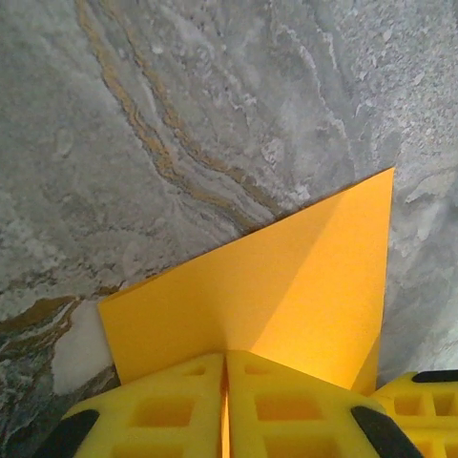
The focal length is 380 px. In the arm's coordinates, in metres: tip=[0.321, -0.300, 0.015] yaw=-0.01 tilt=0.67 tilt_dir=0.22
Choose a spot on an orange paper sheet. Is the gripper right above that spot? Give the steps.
Orange paper sheet: pixel (290, 293)
Going straight down, the gripper lands at: (219, 369)
Offset right in the image: about 0.024 m
Offset up in the image: about 0.013 m
Image right, in the arm's axes = (cos(yaw), sin(yaw)) = (cos(-0.01), sin(-0.01)) = (1.000, -0.010)
Image up, in the arm's axes = (-sin(yaw), cos(yaw)) = (0.010, 1.000)
Move = offset right * image right + offset up * image up = 0.024 * (1.000, -0.010) + 0.013 * (0.010, 1.000) = (0.024, 0.013) m
Goal = tip + move = (0.321, -0.300) + (0.024, 0.013) = (0.345, -0.287) m
Distance to move = sqrt(0.024^2 + 0.013^2) = 0.027 m
Lined up (within 0.02 m)? 0.027 >= 0.02, so no
